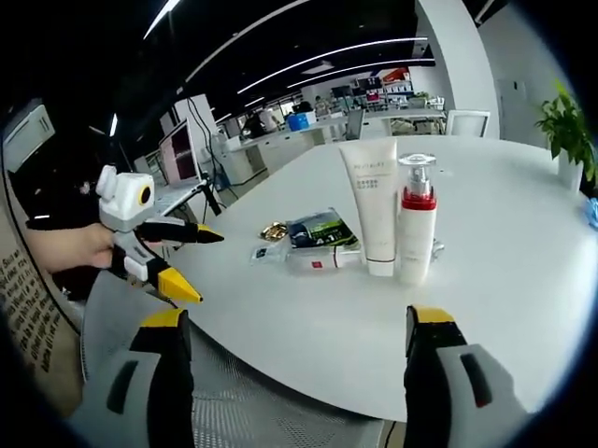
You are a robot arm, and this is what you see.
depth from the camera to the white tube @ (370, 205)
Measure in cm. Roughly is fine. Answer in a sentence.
Looking through the camera, the white tube @ (370, 205) is about 21 centimetres away.
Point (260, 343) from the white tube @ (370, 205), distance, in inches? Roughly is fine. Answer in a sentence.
The actual distance between point (260, 343) and the white tube @ (370, 205) is close to 9 inches.
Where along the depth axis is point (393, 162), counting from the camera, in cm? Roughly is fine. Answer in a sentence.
Relative to the camera, point (393, 162) sits at a depth of 17 centimetres.
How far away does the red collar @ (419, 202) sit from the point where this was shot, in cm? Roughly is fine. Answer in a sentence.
The red collar @ (419, 202) sits 16 centimetres from the camera.
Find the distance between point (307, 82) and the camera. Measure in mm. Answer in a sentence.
The range from the camera to point (307, 82) is 4821 millimetres.
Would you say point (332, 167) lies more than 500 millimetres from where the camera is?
yes
